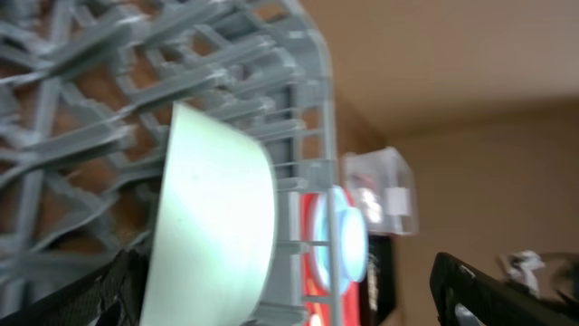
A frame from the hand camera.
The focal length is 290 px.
From the camera, how far is the spot at 22,92? 15.4 cm
From the camera, how far is the spot at 68,129? 16.8 cm
From the camera, how far is the spot at 147,291? 8.6 cm
From the camera, how far is the spot at 507,16? 46.0 cm
From the camera, how far is the spot at 79,155? 13.9 cm
From the camera, how far is the spot at 428,310? 103.3 cm
